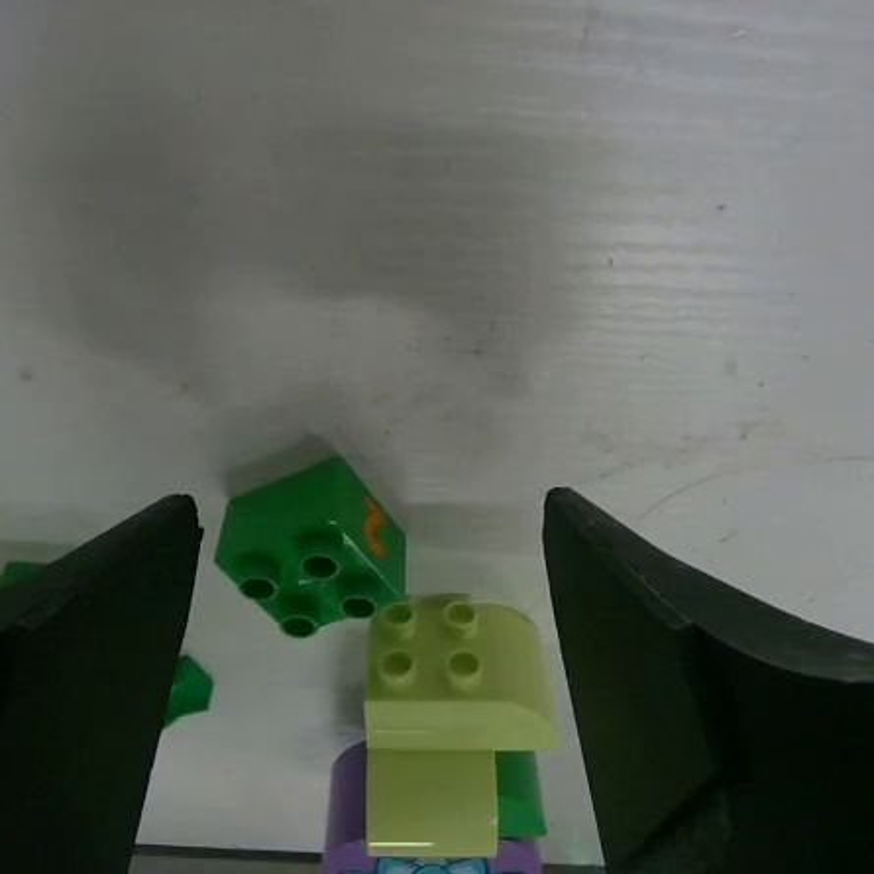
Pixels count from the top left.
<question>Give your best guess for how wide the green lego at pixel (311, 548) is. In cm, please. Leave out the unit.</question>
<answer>3.9</answer>
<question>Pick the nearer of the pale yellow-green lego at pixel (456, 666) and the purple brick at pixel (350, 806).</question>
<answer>pale yellow-green lego</answer>
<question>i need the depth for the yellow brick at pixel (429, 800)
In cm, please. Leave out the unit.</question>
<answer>18.9</answer>
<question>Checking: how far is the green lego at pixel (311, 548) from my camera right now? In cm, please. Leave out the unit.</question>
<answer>16.4</answer>
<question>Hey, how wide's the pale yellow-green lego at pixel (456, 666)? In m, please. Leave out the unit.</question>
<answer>0.045</answer>
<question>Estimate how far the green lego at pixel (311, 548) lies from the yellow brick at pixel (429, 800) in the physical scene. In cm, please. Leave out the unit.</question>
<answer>7.5</answer>
